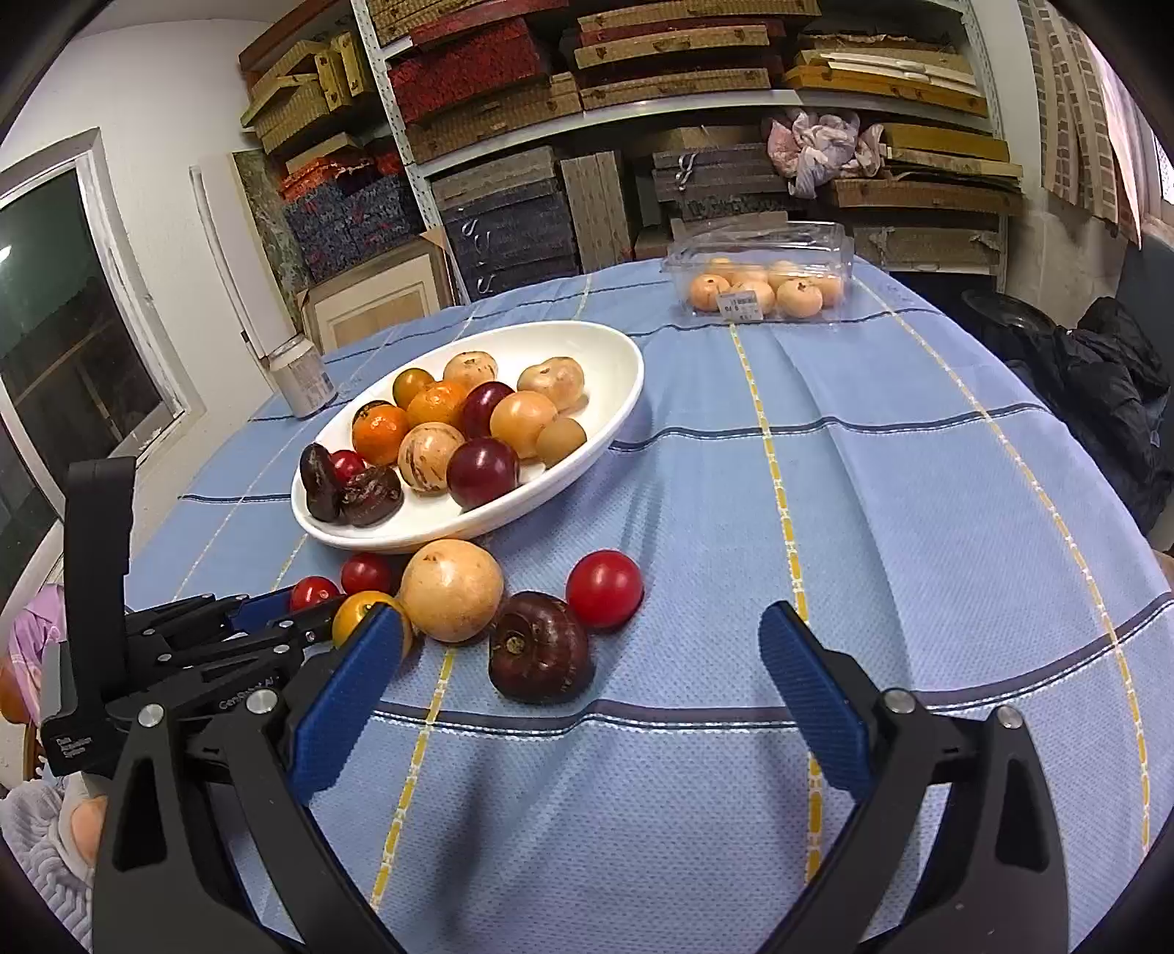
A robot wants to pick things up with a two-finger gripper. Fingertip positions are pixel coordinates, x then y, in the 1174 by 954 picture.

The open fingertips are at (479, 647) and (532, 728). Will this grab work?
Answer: No

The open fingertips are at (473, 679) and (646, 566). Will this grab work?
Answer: Yes

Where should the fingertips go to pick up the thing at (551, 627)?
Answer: [[514, 732], [641, 559]]

